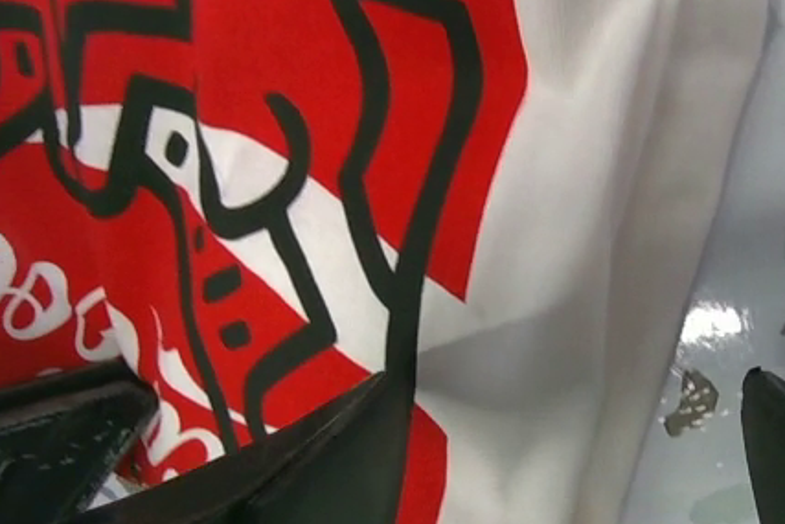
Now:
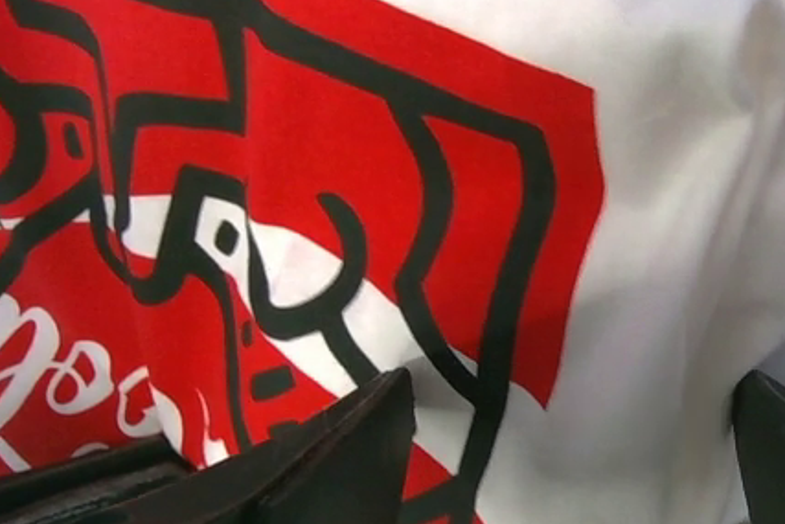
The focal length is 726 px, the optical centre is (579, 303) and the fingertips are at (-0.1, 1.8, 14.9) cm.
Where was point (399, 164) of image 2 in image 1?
[339, 54]
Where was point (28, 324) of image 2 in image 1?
out of view
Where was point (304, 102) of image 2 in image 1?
out of view
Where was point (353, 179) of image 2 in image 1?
[296, 74]
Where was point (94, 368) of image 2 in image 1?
[51, 292]
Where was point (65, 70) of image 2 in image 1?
out of view
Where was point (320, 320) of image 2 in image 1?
[267, 219]
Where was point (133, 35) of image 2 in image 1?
out of view
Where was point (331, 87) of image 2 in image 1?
out of view
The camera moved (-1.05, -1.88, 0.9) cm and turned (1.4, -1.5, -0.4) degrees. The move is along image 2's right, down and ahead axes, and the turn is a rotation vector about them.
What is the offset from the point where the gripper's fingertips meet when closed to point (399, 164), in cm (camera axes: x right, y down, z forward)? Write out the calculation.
Same point in image 1: (339, 54)
Lens distortion: small
With the camera's turn undone = (339, 54) rotated by (-1.4, 1.5, 0.4) degrees = (363, 74)
Disparity in y = 74 − 164 = -90 px
Pixels from centre = 74 − 303 = -229 px
Depth = (focal length × move down − pixels from centre × move ahead) / disparity = (726 × (-1.88) − (-229) × 0.9) / (-90) = (-1364.88 − (-206.1)) / (-90) = -1158.78 / (-90) = 12.9 cm
Right of the camera = (x − centre x) × depth / focal length = (399 − 579) × 12.9 / 726 = -3.2 cm
Down from the camera = (y − centre y) × depth / focal length = (164 − 303) × 12.9 / 726 = -2.5 cm
Offset = (right, down, depth) − fingertips = (-3.2, -2.5, 12.9) − (-0.1, 1.8, 14.9) = (-3.1, -4.3, -2.0) cm
Would the fingertips close on that exact spot? no
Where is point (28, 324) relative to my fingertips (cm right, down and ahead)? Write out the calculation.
Same point in image 1: out of view, so can't triangulate
Estimated depth ≈ 21.1 cm
Right of the camera ≈ -16.3 cm
Down from the camera ≈ 0.6 cm
Offset = (right, down, depth) − fingertips = (-16.3, 0.6, 21.1) − (-0.1, 1.8, 14.9) = (-16.2, -1.2, 6.2) cm
Would the fingertips close on that exact spot? no
